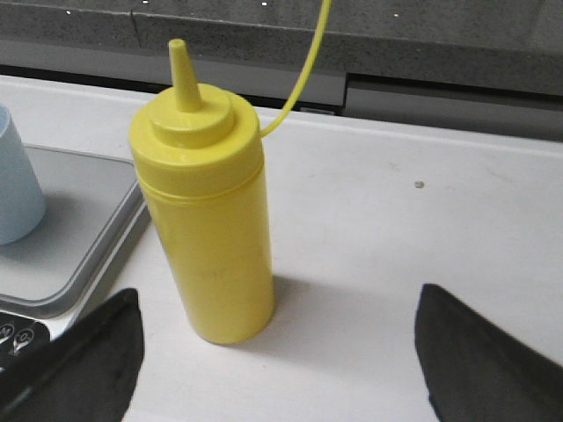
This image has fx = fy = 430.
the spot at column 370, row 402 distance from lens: 0.271 metres
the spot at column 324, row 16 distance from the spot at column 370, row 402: 0.225 metres
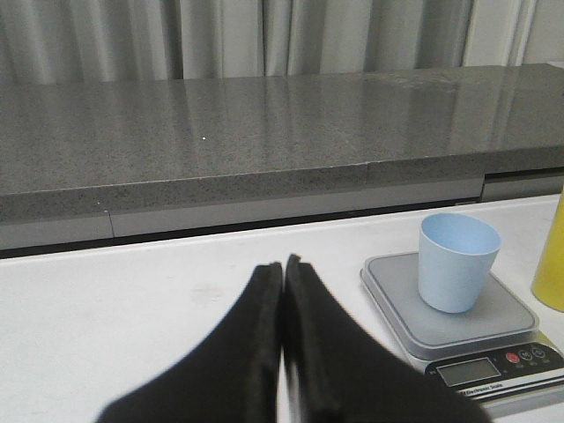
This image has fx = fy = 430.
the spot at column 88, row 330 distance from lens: 0.476 metres
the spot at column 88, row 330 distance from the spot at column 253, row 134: 0.410 metres
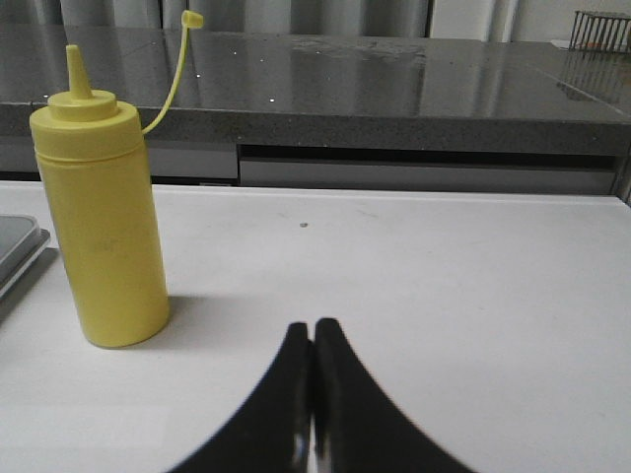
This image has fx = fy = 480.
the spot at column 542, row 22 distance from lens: 1.063 metres
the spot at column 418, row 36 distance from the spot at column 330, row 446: 1.144 metres
